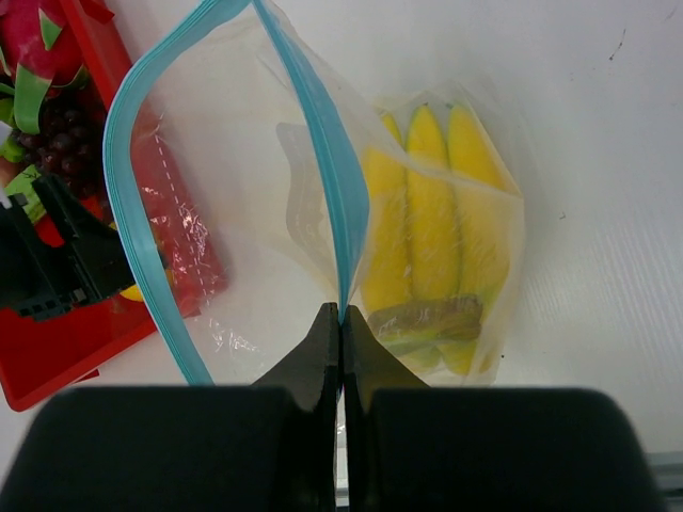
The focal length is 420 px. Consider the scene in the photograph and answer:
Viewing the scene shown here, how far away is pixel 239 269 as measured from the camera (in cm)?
43.2

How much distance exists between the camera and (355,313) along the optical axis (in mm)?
135

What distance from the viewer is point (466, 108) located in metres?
0.332

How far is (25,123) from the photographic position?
1.354 feet

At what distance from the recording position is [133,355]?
49.2 centimetres

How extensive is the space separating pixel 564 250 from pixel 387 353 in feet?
0.908

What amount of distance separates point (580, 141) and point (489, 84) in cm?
8.4

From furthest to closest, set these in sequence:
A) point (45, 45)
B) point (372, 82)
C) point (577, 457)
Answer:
point (45, 45) > point (372, 82) > point (577, 457)

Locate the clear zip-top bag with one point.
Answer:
[245, 245]

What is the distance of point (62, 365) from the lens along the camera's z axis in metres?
0.503

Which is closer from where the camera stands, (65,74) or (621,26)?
(621,26)

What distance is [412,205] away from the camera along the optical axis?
315 millimetres

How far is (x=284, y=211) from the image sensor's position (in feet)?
1.361

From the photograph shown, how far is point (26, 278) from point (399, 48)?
1.142ft

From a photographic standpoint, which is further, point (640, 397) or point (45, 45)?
point (45, 45)

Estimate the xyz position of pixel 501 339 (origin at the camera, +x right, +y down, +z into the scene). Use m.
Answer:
(0.125, 0.064, 0.335)

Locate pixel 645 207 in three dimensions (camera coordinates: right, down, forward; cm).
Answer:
(21.9, -3.9, 30.3)

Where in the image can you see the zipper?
(320, 128)

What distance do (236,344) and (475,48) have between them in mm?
352
